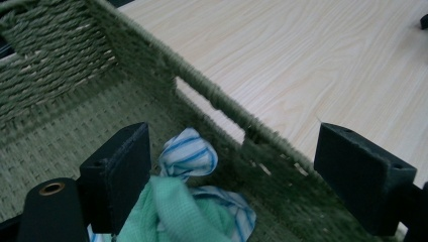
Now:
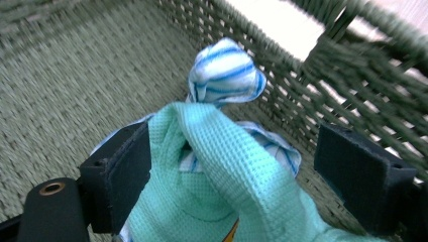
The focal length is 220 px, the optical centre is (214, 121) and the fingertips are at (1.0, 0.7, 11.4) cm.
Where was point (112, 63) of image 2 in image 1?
[104, 136]
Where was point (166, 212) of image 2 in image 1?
out of view
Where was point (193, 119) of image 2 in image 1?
[162, 194]
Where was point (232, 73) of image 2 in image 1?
[190, 157]
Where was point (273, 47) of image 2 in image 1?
[221, 133]
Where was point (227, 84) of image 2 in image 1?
[188, 164]
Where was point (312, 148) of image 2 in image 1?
[267, 203]
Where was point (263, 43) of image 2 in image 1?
[214, 130]
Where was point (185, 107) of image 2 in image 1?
[157, 182]
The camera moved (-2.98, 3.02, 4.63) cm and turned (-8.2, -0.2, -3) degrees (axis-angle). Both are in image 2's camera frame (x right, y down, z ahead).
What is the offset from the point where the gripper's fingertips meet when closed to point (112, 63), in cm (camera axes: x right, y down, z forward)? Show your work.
In image 1: (104, 136)
Lens distortion: small
With the camera's turn undone = (104, 136) rotated by (8.2, 0.2, 3) degrees = (105, 99)
Shift in y = 99 - 63 = 36 px
Pixels from centre = 99 - 121 = -22 px
Depth = (focal length · move down - pixels from centre · move ahead) / shift = (220 · 3.02 - (-22) · 4.63) / 36 = (664.4 - (-101.86)) / 36 = 766.26 / 36 = 21.3 cm
Right of the camera = (x - centre x) · depth / focal length = (112 - 214) · 21.3 / 220 = -9.9 cm
Down from the camera = (y - centre y) · depth / focal length = (63 - 121) · 21.3 / 220 = -5.6 cm
Offset = (right, down, depth) - fingertips = (-9.9, -5.6, 21.3) - (1.0, 0.7, 11.4) = (-10.9, -6.3, 9.9) cm
Between the fingers? no
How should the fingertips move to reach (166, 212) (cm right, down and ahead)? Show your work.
In image 1: out of view, so can't triangulate
Depth ≈ 15.0 cm
Right of the camera = (x - centre x) · depth / focal length = (166 - 214) · 15.0 / 220 = -3.3 cm
Down from the camera = (y - centre y) · depth / focal length = (212 - 121) · 15.0 / 220 = 6.2 cm
Offset = (right, down, depth) - fingertips = (-3.3, 6.2, 15.0) - (1.0, 0.7, 11.4) = (-4.3, 5.5, 3.6) cm
Between the fingers? no
